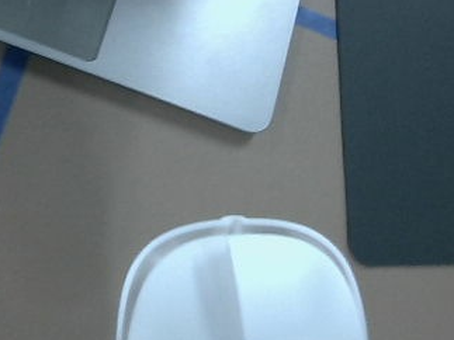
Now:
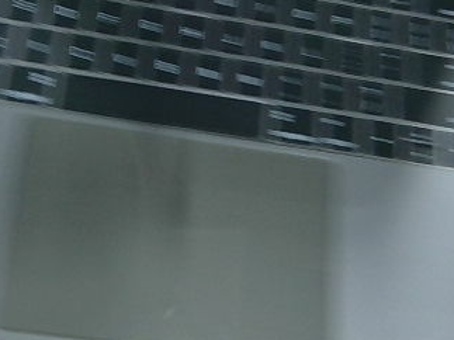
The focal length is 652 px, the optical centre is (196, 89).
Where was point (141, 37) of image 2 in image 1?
out of view
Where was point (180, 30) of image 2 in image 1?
out of view
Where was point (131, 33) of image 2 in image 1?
out of view
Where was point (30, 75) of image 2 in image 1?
out of view
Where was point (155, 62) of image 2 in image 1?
out of view
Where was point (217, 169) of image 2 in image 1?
out of view
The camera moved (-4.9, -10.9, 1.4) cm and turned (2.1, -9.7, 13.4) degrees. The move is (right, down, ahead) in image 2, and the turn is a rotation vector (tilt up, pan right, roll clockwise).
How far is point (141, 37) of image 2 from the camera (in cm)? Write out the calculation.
In image 1: out of view, so can't triangulate
Estimated depth ≈ 29.5 cm
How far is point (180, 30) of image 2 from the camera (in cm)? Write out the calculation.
In image 1: out of view, so can't triangulate
Estimated depth ≈ 29.8 cm
